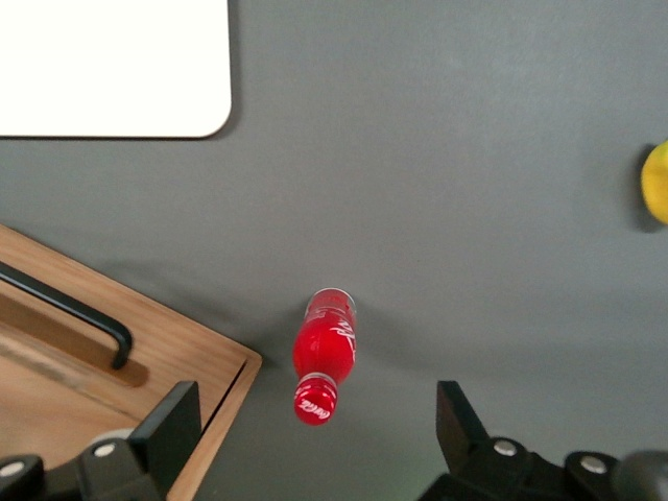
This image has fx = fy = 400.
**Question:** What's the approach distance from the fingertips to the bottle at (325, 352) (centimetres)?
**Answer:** about 14.7 cm

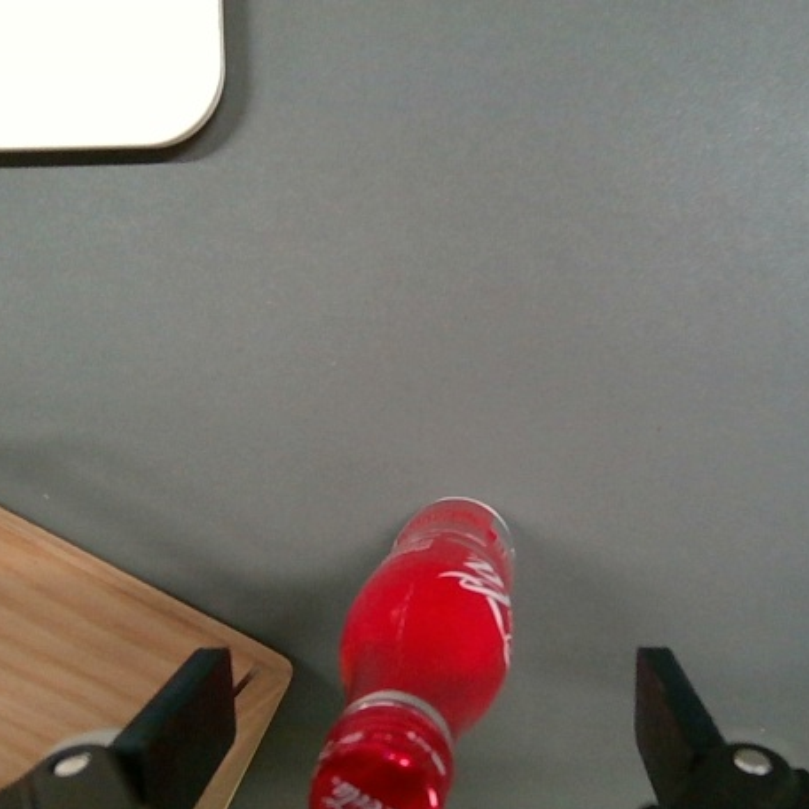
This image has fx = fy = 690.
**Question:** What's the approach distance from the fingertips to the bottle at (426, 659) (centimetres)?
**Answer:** about 2.5 cm

